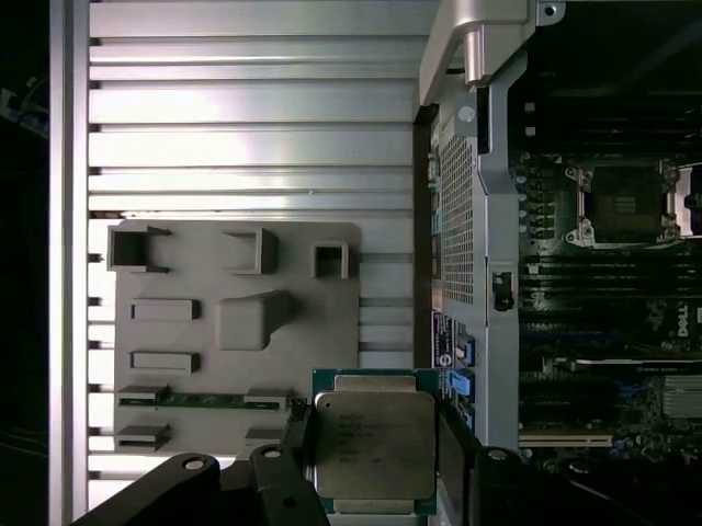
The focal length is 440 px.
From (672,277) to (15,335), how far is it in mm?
1512

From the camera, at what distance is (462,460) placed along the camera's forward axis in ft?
0.388

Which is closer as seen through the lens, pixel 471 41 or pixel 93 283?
pixel 471 41

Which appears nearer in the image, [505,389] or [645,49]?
[505,389]

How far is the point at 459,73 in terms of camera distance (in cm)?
28.9

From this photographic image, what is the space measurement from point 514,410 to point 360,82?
30.3 centimetres

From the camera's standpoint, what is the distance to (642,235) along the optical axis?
36.5 cm

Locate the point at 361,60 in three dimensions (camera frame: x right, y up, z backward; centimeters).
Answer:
(1.1, 19.0, -38.9)

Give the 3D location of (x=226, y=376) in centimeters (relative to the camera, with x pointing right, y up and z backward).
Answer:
(-10.9, -9.4, -38.7)

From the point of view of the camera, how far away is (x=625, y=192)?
0.365m

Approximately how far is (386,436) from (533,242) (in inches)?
10.71

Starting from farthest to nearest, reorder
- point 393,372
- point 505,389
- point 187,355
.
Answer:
point 187,355 → point 505,389 → point 393,372

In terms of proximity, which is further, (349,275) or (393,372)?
(349,275)

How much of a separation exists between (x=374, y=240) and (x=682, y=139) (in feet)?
0.899

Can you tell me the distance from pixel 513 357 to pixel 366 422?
103 millimetres

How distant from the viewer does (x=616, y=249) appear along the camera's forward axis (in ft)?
1.202

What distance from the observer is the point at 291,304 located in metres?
0.386

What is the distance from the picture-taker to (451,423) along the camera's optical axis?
5.45 inches

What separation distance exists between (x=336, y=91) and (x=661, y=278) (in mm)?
326

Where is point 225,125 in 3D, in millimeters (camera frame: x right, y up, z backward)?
(-112, 133, -393)

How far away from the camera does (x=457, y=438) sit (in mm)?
127

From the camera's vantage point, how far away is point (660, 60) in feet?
1.002

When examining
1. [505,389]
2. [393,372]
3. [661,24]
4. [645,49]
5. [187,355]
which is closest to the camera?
[393,372]
